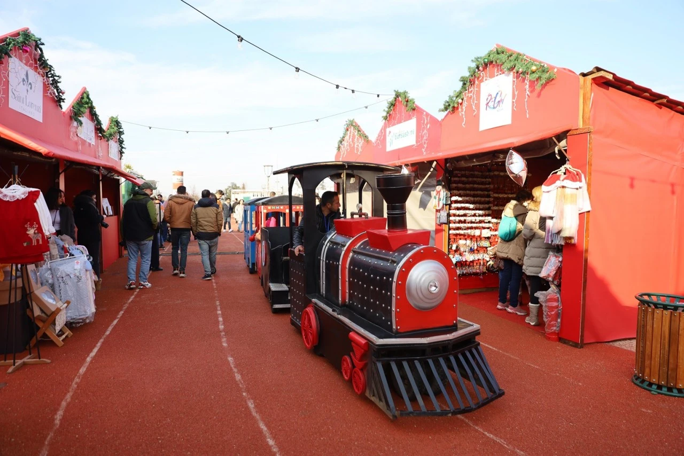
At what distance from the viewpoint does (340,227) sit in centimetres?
423

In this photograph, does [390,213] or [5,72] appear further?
[5,72]

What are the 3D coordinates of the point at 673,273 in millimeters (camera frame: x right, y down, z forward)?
(4208, 574, 5383)

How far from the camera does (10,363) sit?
4.11 metres

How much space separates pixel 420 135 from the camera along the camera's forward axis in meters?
8.54

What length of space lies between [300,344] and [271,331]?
634 mm

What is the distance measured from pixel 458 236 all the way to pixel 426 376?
442cm

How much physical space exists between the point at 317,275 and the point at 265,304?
8.15 ft

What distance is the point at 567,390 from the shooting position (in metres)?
3.65

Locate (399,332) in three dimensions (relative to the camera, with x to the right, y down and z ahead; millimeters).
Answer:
(431, 784, 3178)

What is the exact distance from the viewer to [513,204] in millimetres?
6105

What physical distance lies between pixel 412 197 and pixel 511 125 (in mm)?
2764

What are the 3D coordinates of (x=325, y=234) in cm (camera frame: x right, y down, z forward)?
(-18, 7, 461)

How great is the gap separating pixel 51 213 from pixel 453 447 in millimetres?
6018

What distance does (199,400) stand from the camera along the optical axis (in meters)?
3.42

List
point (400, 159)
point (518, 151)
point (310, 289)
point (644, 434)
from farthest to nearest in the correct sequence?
point (400, 159) → point (518, 151) → point (310, 289) → point (644, 434)

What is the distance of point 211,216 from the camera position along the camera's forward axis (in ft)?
27.1

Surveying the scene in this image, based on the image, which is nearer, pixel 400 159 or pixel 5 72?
pixel 5 72

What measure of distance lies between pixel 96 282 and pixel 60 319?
9.99 feet

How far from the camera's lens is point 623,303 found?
4.93 metres

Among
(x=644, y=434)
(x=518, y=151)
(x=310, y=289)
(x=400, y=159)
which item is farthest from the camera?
(x=400, y=159)

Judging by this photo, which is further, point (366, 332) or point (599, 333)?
point (599, 333)

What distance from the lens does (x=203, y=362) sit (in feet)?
13.9
